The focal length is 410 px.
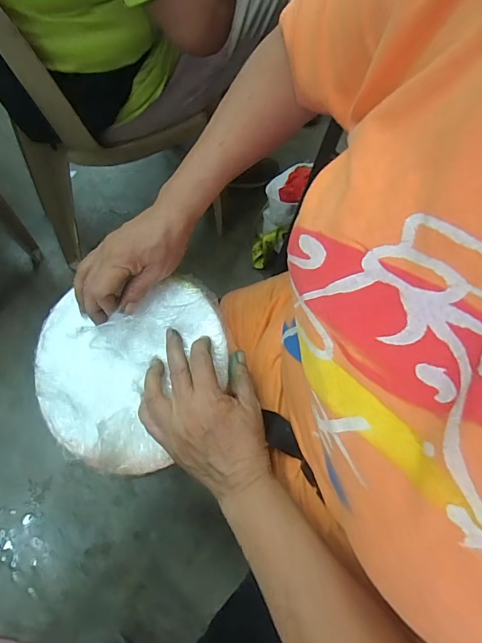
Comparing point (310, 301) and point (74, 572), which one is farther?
point (74, 572)

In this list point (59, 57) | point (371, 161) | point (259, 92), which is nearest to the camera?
point (371, 161)

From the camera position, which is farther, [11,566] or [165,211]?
[11,566]

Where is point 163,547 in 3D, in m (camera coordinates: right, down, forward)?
(-0.161, 0.450, 0.833)

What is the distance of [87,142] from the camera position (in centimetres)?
64.7

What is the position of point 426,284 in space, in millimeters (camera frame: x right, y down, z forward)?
(85, -19, 204)

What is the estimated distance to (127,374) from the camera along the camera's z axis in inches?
14.80

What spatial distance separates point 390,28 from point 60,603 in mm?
959

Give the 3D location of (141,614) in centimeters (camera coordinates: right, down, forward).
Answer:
(-18.9, 53.6, 76.7)

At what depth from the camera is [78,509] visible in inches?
33.08

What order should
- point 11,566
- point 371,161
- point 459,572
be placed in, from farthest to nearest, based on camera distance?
point 11,566 → point 371,161 → point 459,572

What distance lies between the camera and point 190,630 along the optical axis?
778 millimetres

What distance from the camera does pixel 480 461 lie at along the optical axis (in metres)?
0.178

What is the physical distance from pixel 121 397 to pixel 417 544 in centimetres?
26.2

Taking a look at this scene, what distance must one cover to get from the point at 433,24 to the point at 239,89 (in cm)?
17.9

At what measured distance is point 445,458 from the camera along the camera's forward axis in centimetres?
18.5

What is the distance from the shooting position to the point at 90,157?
68.2 centimetres

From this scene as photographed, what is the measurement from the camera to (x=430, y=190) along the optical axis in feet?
0.652

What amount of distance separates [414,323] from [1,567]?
907 millimetres

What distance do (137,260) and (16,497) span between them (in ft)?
2.415

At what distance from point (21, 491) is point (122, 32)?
86.1 centimetres

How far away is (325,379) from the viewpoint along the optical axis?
239 mm

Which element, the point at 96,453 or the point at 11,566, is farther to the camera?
the point at 11,566
